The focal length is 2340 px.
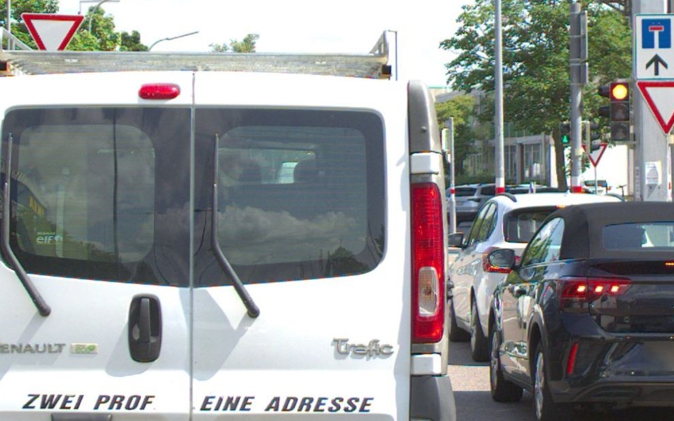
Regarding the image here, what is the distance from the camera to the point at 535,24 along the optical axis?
7400 centimetres

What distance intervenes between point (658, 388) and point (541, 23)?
60.3 m

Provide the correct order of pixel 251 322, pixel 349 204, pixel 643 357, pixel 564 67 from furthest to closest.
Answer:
pixel 564 67 → pixel 643 357 → pixel 349 204 → pixel 251 322

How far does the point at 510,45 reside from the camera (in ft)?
249

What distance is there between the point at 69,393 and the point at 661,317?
7124mm

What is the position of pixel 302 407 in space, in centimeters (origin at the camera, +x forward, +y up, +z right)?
(801, -67, -12)

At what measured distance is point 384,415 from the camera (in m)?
8.02

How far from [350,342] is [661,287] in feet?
21.9

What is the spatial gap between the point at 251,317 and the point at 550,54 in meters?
67.8

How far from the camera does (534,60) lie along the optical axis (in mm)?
75318

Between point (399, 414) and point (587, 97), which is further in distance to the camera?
point (587, 97)

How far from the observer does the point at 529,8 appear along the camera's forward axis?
244 feet

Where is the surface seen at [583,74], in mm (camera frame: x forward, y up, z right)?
(72440, 4164, 7625)

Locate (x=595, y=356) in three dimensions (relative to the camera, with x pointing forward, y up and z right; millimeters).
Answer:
(14553, -901, 1609)

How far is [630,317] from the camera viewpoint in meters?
14.4

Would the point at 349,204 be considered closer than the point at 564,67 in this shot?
Yes

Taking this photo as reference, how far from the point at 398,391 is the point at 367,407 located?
126 millimetres

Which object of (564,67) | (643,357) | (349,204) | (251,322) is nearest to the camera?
(251,322)

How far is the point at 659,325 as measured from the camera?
1447cm

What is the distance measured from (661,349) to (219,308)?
6938 mm

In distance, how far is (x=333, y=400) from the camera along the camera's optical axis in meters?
8.04

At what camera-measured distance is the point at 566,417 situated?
14.9m

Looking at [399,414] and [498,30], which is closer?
[399,414]
